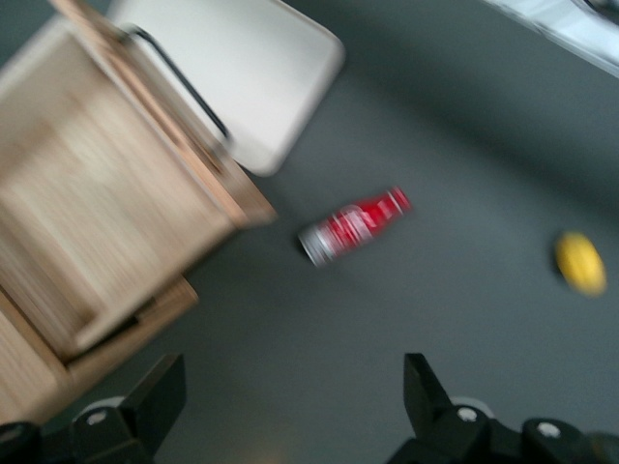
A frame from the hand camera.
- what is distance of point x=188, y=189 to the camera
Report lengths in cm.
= 39.8
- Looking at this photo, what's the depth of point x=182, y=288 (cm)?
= 69.1
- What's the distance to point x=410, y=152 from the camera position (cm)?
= 64.0
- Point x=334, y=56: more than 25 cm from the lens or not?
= Yes
